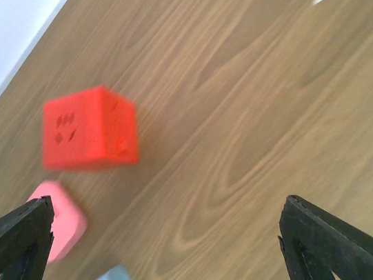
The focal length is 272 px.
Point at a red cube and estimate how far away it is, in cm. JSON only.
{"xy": [89, 127], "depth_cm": 20.6}
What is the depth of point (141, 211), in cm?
23.9
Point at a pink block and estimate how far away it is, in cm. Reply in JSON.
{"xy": [60, 221], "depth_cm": 24.9}
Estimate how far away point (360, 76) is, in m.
0.197
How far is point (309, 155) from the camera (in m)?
0.199
